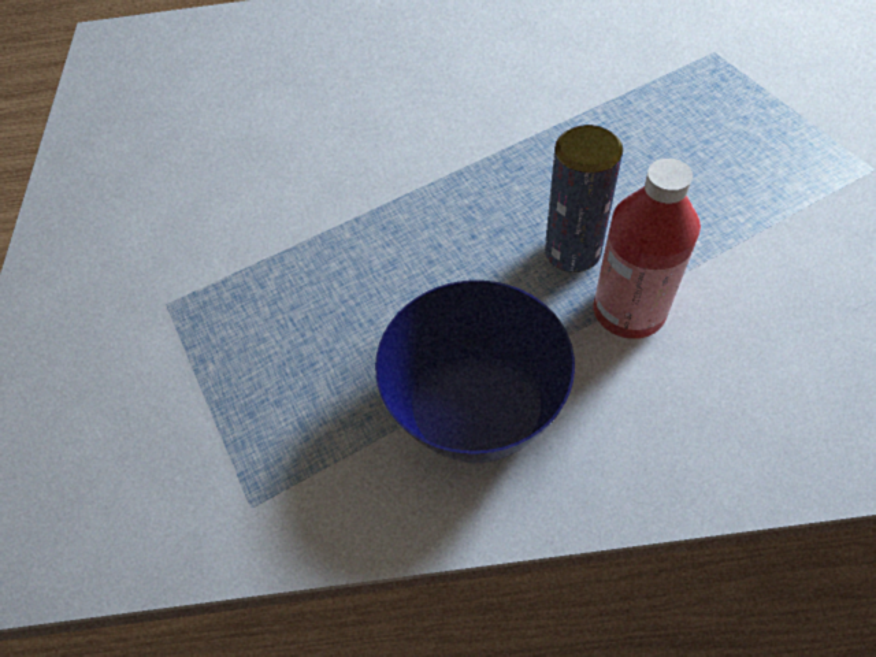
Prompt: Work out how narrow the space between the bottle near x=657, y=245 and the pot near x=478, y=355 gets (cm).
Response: 5.8

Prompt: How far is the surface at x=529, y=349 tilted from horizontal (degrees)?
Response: 71

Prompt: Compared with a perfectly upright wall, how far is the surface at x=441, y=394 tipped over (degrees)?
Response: 90

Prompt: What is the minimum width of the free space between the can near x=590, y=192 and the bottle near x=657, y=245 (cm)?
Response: 2.0

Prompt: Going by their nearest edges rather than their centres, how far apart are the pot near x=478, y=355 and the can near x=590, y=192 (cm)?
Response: 8.0

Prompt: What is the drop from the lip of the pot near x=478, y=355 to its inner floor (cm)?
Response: 6.7

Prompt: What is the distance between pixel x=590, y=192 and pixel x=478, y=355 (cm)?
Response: 16.4

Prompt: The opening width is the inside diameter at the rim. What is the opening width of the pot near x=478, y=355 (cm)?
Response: 14.5

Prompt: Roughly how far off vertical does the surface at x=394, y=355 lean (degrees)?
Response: 15

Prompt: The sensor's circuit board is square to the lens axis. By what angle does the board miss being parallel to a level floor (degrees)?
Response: 33

